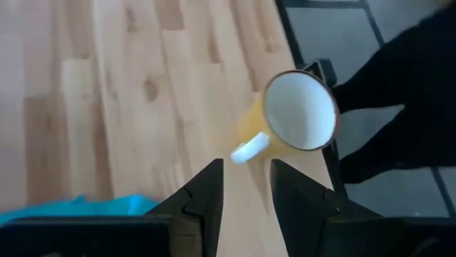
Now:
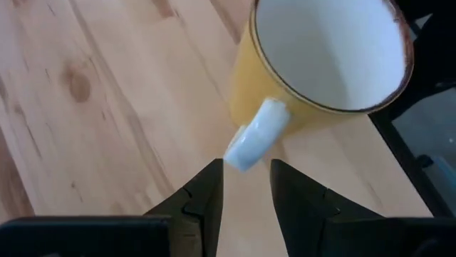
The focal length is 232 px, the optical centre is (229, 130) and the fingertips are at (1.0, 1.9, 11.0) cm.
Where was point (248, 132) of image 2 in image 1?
[245, 147]
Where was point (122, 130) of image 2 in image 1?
[170, 125]
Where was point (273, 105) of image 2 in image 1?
[263, 136]
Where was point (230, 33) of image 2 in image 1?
[251, 84]
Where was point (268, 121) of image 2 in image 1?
[257, 144]
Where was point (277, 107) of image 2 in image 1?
[264, 138]
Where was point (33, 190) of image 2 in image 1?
[112, 146]
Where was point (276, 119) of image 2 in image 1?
[261, 145]
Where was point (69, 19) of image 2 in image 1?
[156, 49]
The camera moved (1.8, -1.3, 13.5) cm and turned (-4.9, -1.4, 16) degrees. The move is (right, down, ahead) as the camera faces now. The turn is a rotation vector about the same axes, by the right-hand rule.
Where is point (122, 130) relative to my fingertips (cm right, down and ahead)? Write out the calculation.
Match in image 1: (170, 125)
Lens distortion: small
With the camera's turn undone = (170, 125) rotated by (4.9, 1.4, -16) degrees = (174, 121)
Shift in x = 174 − 122 = 52 px
Pixels from centre = 174 − 229 = -55 px
Depth = (focal length × move right − pixels from centre × move ahead) ÷ shift = (232 × 1.8 − (-55) × 13.5) ÷ 52 = (417.6 − (-742.5)) ÷ 52 = 1160.1 ÷ 52 = 22.3 cm
Right of the camera = (x − centre x) × depth ÷ focal length = (122 − 229) × 22.3 ÷ 232 = -10.3 cm
Down from the camera = (y − centre y) × depth ÷ focal length = (130 − 130) × 22.3 ÷ 232 = 0.0 cm
Offset = (right, down, depth) − fingertips = (-10.3, 0.0, 22.3) − (1.0, 1.9, 11.0) = (-11.3, -1.9, 11.3) cm
Is that point where the fingertips would close? no
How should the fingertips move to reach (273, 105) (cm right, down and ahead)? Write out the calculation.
Match in image 1: (263, 136)
Lens distortion: small
With the camera's turn undone = (263, 136) rotated by (4.9, 1.4, -16) degrees = (266, 106)
Shift in x = 266 − 273 = -7 px, too small to triangulate
Depth ≈ 13.9 cm
Right of the camera = (x − centre x) × depth ÷ focal length = (273 − 229) × 13.9 ÷ 232 = 2.6 cm
Down from the camera = (y − centre y) × depth ÷ focal length = (105 − 130) × 13.9 ÷ 232 = -1.5 cm
Offset = (right, down, depth) − fingertips = (2.6, -1.5, 13.9) − (1.0, 1.9, 11.0) = (1.6, -3.4, 2.9) cm
Is that point where the fingertips would close? no
